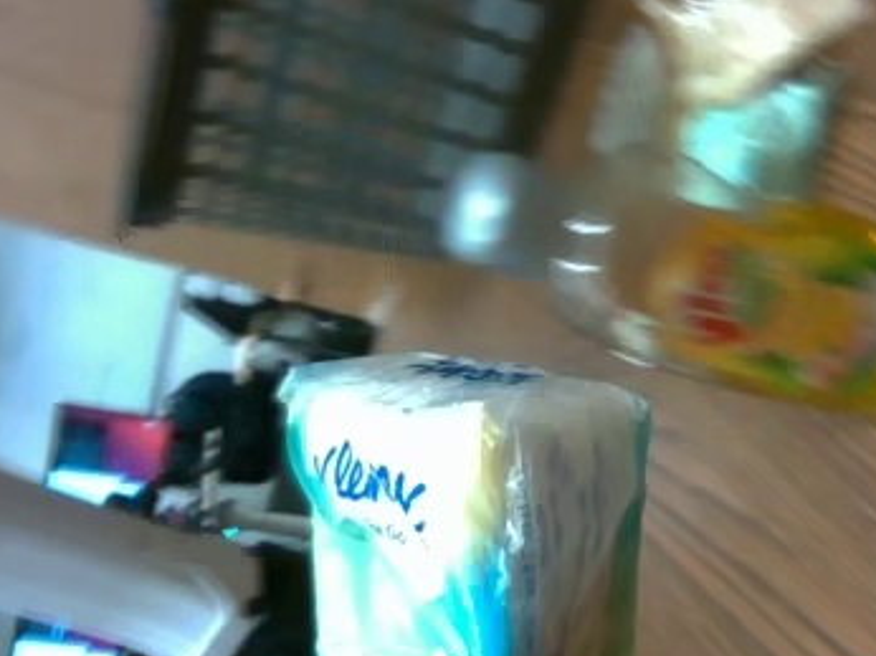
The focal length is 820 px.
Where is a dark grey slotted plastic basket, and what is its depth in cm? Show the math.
Location: (350, 69)
Endpoints: (151, 71), (549, 110)
Apparent size = sqrt((549 - 151)**2 + (110 - 71)**2) = 400 px
True size ~ 27.2 cm
Depth = focal length * true size / apparent size = 820 * 27.2 / 400 = 55.8 cm
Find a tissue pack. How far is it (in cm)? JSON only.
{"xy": [469, 462], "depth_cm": 9.5}
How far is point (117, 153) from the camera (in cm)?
84.4
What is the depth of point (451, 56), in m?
0.56
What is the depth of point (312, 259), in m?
0.98
